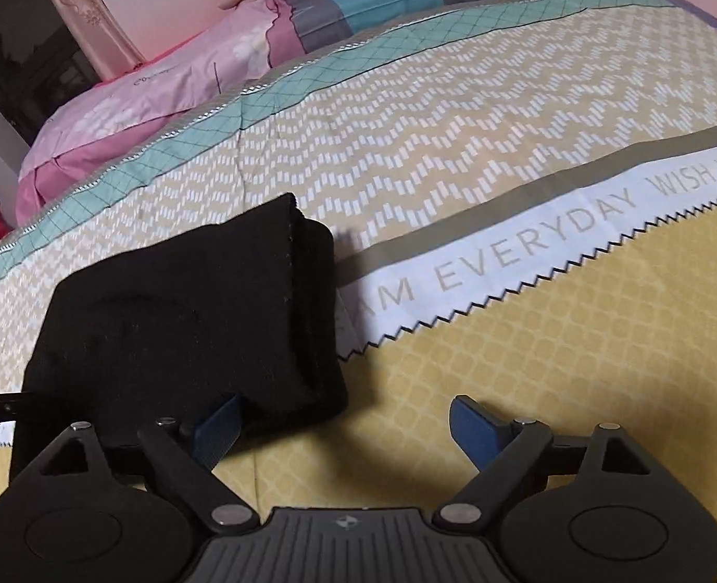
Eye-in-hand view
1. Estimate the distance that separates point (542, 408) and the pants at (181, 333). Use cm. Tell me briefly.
About 18.7 cm, straight-line.
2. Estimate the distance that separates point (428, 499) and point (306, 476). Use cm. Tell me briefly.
About 6.3 cm, straight-line.
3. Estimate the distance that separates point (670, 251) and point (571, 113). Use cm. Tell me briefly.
About 15.6 cm, straight-line.
